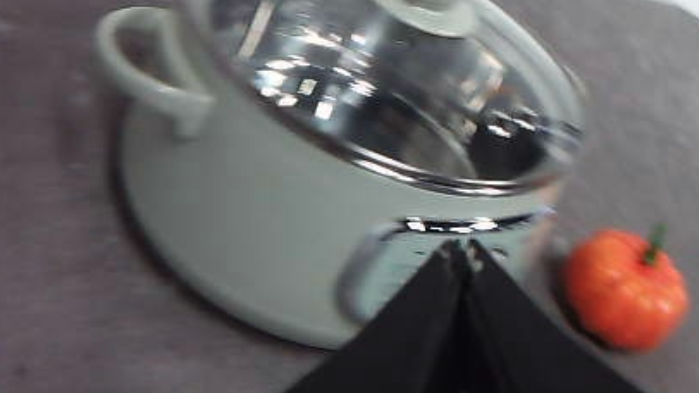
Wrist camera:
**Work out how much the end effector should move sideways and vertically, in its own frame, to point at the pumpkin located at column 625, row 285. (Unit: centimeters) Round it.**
It's 11 cm to the right and 22 cm down.

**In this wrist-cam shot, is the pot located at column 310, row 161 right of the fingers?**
Nope.

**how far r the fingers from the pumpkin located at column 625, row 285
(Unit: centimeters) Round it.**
approx 41 cm

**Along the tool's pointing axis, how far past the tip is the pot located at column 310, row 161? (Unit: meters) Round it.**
Looks like 0.20 m.

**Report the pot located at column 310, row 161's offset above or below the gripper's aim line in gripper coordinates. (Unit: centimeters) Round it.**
The TCP, moving up or down in the end effector's frame to center on the pot located at column 310, row 161, needs to go 7 cm down.

